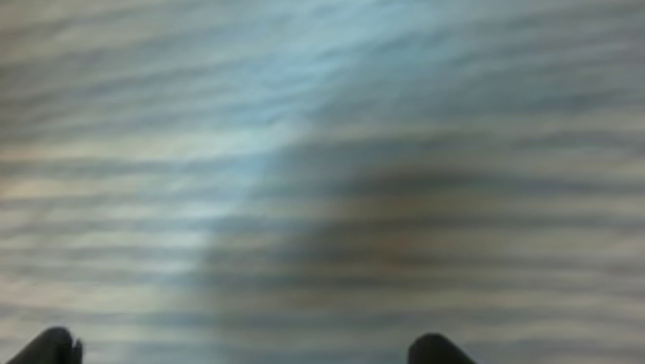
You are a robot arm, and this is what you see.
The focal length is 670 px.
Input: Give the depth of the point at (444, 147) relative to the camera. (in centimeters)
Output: About 15.3 centimetres.
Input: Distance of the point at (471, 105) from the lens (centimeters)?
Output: The camera is 15.2 centimetres from the point at (471, 105).
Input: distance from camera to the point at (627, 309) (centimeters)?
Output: Somewhere near 15.4 centimetres.
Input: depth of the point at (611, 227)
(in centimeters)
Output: The camera is 15.3 centimetres from the point at (611, 227).
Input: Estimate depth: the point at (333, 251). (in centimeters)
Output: Close to 15.5 centimetres.
